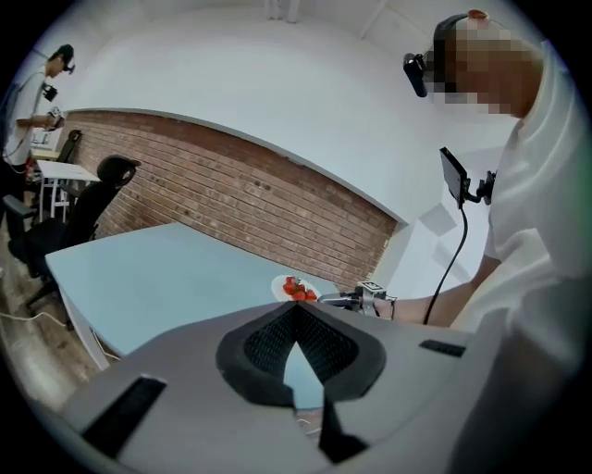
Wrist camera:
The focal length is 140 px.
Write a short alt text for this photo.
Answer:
A fisheye view over a gripper shows a pale blue table, a brick wall and two people wearing head-mounted devices.
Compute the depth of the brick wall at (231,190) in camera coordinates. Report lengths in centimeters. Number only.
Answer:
82.9
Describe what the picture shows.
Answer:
In a room with white and brick walls, a person in a white top stands at a light blue table holding a white plate of red items, while another person stands near office chairs in the background.
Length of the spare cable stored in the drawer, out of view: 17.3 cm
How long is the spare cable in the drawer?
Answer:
17.3 cm
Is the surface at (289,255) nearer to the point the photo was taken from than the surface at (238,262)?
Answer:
Nope
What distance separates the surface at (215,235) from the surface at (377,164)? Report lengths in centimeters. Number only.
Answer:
118.5
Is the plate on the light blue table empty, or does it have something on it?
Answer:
It has some red items on it.
